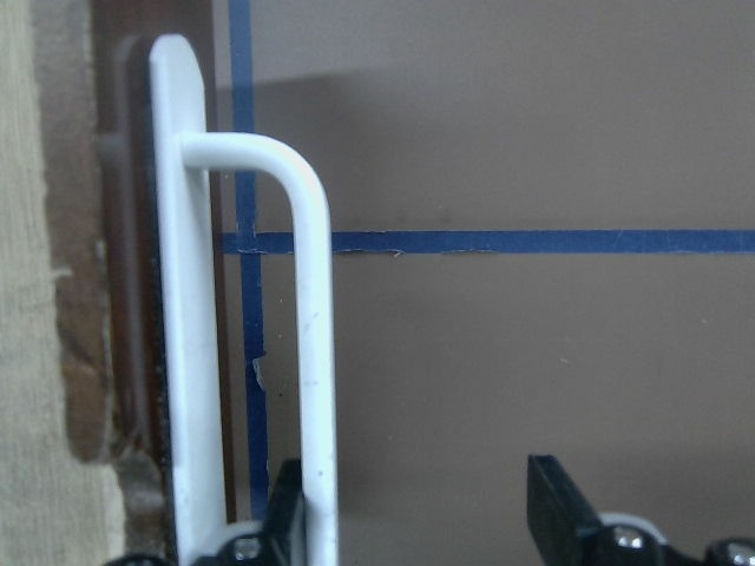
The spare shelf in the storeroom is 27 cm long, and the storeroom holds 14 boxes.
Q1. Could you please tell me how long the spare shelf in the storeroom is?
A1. The spare shelf in the storeroom is 27 cm long.

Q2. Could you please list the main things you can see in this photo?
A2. I can see a white handle, dark gripper fingers, blue lines on a grey-brown surface, and a brown edge beside a pale surface.

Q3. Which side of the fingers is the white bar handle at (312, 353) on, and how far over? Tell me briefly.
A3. 3.0 cm to the left or so.

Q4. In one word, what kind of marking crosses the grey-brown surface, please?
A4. Lines

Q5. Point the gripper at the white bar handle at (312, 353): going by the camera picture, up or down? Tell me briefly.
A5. Up, in the camera frame.

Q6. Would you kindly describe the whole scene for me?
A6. A white handle with a curved bar stands out on the left, next to a dark brown edge and a pale surface. Behind it is a plain grey-brown surface crossed by blue lines. Dark gripper fingers reach in from the bottom of the view.

